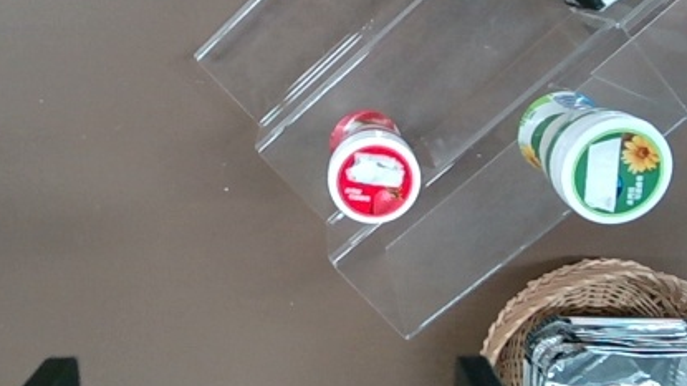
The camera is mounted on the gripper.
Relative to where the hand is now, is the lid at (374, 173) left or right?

Right, that's it.

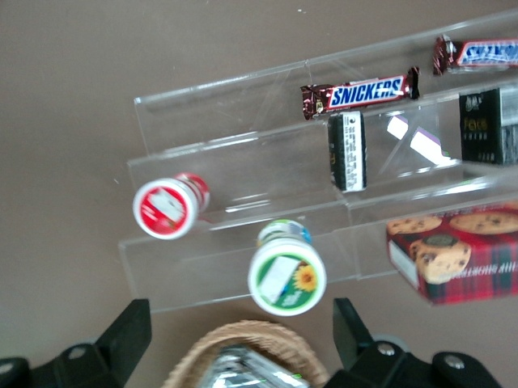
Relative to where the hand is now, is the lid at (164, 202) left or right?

Left, that's it.

